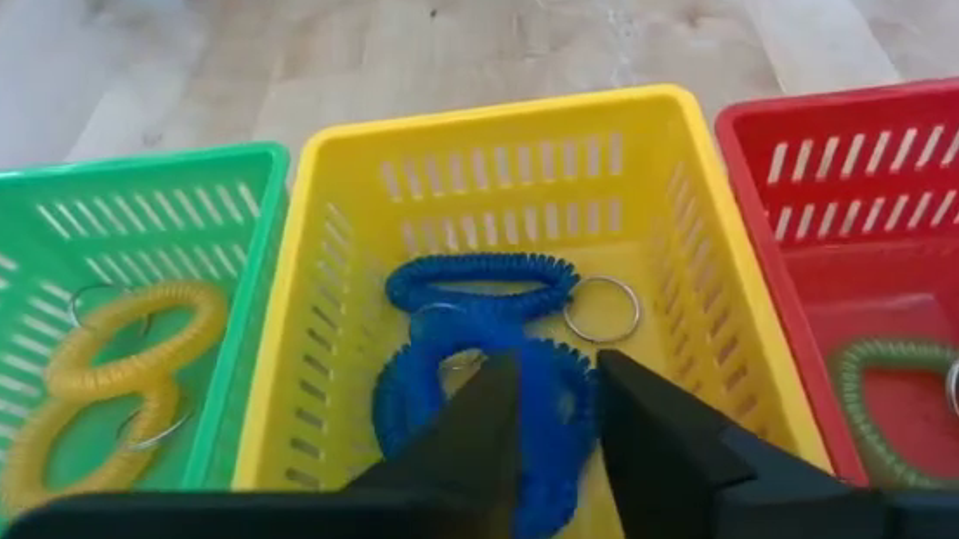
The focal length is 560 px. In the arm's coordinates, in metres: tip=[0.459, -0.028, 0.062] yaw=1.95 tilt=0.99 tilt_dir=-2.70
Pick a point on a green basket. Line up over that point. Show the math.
Green basket: pixel (200, 193)
Going straight down, the gripper lands at: (558, 446)
Gap right in the image ≈ -0.107 m
Gap up in the image ≈ 0.076 m
Image right, in the arm's axes = (cos(yaw), sin(yaw)) = (cos(1.95), sin(1.95)) = (-0.370, 0.929)
Image up, in the arm's axes = (-sin(yaw), cos(yaw)) = (-0.929, -0.370)
Move = gap right × image right + gap up × image up = -0.107 × (-0.370, 0.929) + 0.076 × (-0.929, -0.370) = (-0.031, -0.128) m
Target = tip + move = (0.459, -0.028) + (-0.031, -0.128) = (0.428, -0.156) m
Distance to move = √((-0.031)² + (-0.128)²) = 0.132 m
Lined up before the move (within 0.02 m)? 0.132 ≥ 0.02, so no
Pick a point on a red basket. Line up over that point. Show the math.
Red basket: pixel (911, 266)
Going straight down, the gripper lands at: (558, 446)
Gap right in the image ≈ 0.115 m
Gap up in the image ≈ 0.056 m
Image right, in the arm's axes = (cos(yaw), sin(yaw)) = (cos(1.95), sin(1.95)) = (-0.370, 0.929)
Image up, in the arm's axes = (-sin(yaw), cos(yaw)) = (-0.929, -0.370)
Move = gap right × image right + gap up × image up = 0.115 × (-0.370, 0.929) + 0.056 × (-0.929, -0.370) = (-0.095, 0.086) m
Target = tip + move = (0.459, -0.028) + (-0.095, 0.086) = (0.364, 0.058) m
Distance to move = √((-0.095)² + 0.086²) = 0.128 m
Lined up before the move (within 0.02 m)? 0.128 ≥ 0.02, so no
